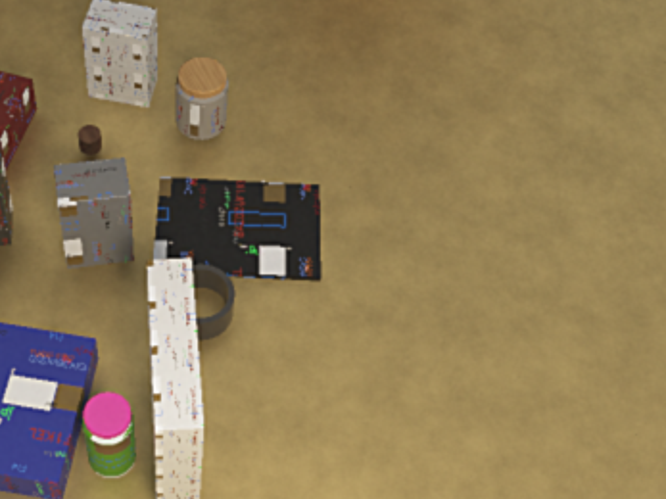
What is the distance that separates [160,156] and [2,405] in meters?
0.49

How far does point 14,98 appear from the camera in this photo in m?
1.60

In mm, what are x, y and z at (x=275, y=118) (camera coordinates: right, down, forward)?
(-91, -206, 1733)

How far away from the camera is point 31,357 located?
1.39 meters

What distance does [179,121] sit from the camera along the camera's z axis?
1675mm

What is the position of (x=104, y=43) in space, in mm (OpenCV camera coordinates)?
(-337, -305, 1607)

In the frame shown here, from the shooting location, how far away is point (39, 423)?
1.34m

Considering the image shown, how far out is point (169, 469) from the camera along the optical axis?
1212 millimetres

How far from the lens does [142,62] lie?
64.16 inches

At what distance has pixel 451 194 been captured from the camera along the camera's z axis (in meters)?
1.69

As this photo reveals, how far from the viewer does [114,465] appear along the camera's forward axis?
1341mm
